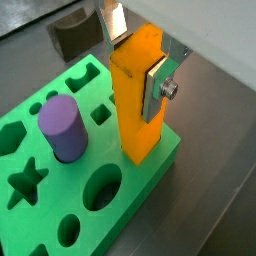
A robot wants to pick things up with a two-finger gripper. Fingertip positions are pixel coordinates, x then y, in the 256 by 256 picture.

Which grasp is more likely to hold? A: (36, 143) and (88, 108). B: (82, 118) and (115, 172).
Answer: A

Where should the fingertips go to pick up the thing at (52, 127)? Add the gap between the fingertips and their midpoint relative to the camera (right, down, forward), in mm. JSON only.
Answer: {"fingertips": [[41, 150], [89, 115]], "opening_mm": 72, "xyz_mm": [-81, 4, 216]}

